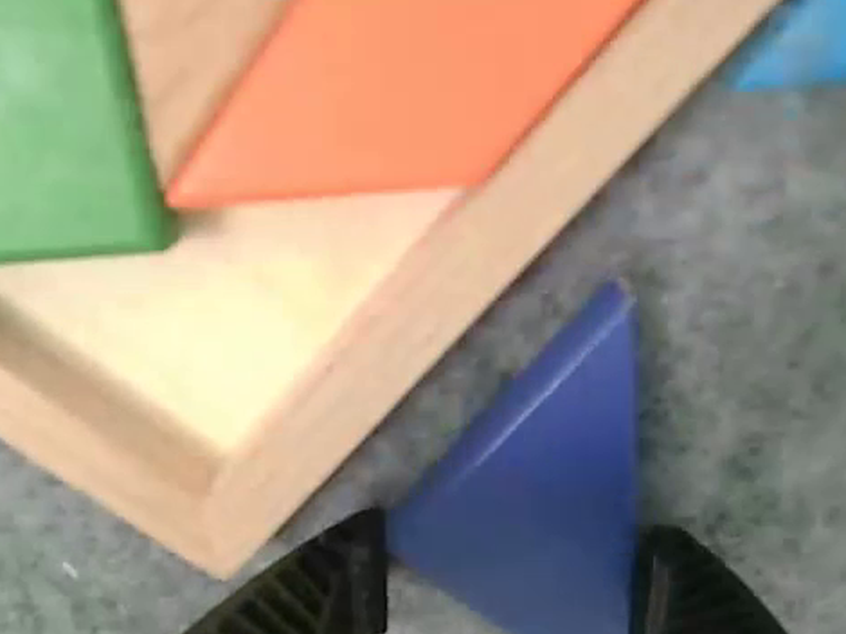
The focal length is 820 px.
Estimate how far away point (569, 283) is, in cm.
10.2
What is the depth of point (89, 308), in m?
0.102
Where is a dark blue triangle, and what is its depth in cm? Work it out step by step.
Pixel: (544, 508)
Opposite edges: (411, 491), (638, 493)
Size in the image = √((638 − 411)² + (493 − 491)²) = 227 px
Real size ≈ 3.0 cm
Distance = focal length × real size ÷ size in the image = 820 × 3.0 ÷ 227 = 10.8 cm
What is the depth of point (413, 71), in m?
0.081
